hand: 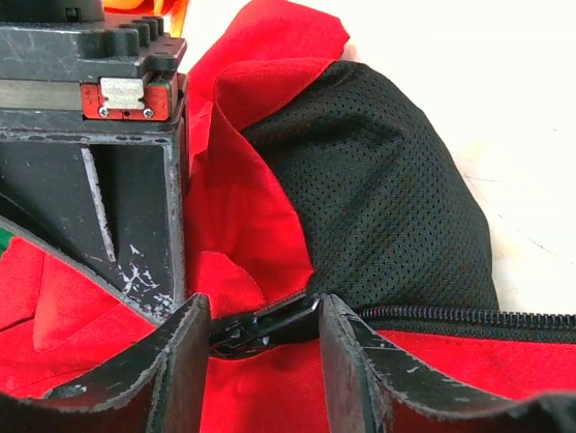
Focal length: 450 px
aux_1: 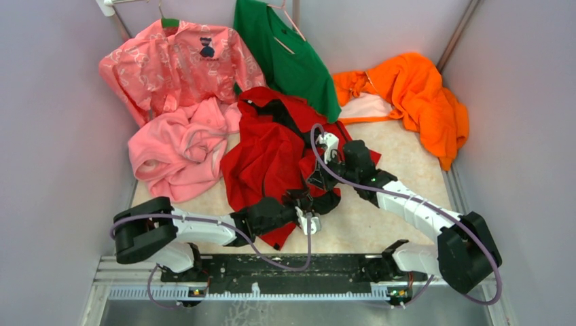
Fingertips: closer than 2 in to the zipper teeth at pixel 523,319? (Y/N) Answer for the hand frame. N.
